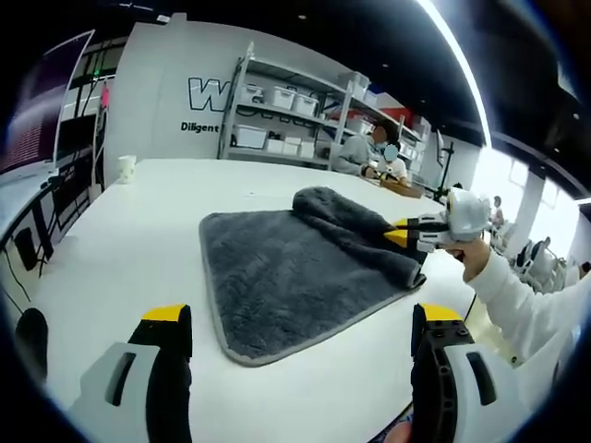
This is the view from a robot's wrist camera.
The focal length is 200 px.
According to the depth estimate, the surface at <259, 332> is 0.172 meters from the camera.
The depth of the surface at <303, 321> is 0.199 meters.
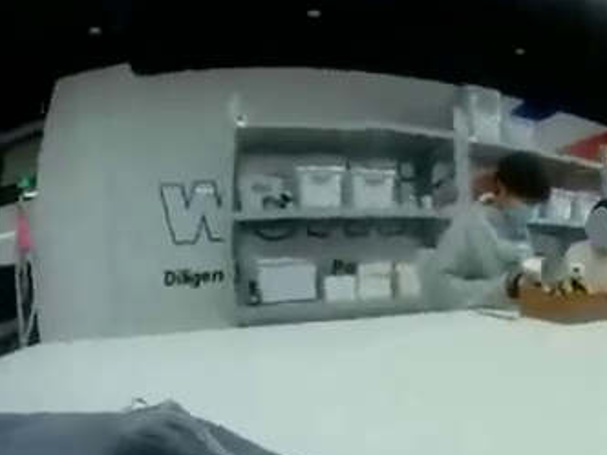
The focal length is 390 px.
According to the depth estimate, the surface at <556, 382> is 0.394 meters from the camera.
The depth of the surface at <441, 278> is 1.298 meters.
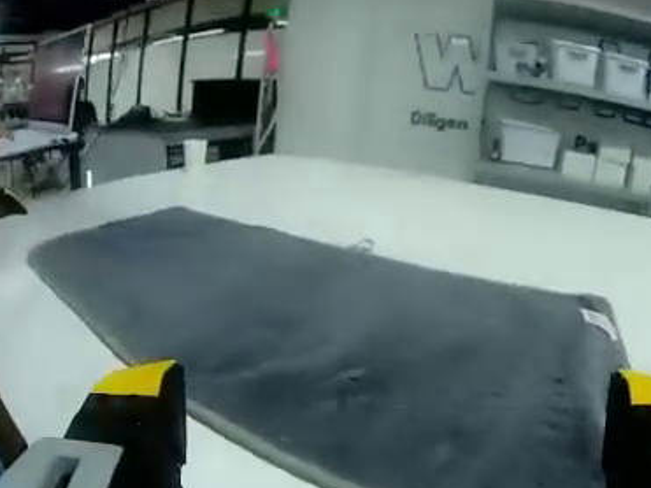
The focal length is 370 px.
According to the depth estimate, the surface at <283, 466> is 0.193 meters from the camera.
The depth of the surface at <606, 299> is 0.378 meters.
